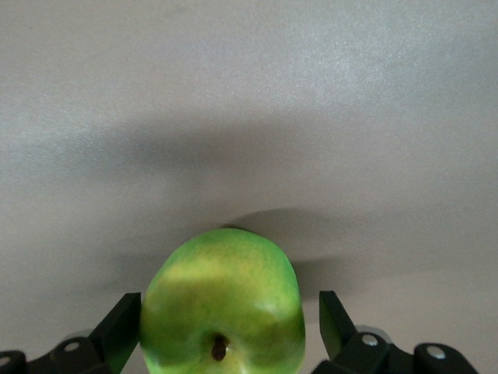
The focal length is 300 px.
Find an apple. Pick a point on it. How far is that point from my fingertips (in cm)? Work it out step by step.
Where the fingertips would meet: at (230, 298), depth ≈ 16.4 cm
Apple: at (222, 308), depth ≈ 11.8 cm
Ahead = object depth - fingertip depth = 11.8 - 16.4 = -4.6 cm
Right of the fingertips ≈ 0.0 cm
Down from the fingertips ≈ -1.3 cm
Distance = sqrt(ahead^2 + right^2 + down^2) = sqrt((-4.6)^2 + 0.0^2 + (-1.3)^2) = 4.8 cm
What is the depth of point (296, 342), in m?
0.126
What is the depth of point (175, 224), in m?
0.182
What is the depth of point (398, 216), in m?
0.172
